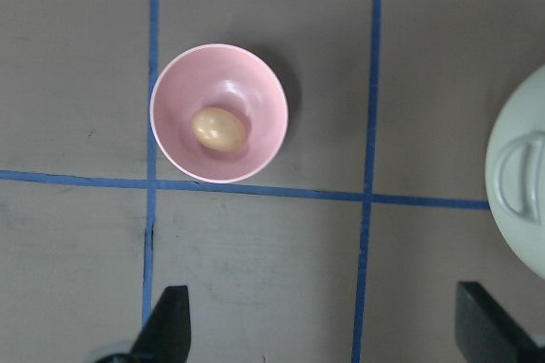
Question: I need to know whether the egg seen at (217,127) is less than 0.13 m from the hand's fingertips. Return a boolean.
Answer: false

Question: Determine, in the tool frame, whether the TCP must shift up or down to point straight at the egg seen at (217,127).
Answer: up

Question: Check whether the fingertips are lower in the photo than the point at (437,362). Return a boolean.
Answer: false

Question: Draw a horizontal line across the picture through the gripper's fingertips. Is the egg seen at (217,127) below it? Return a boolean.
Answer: false

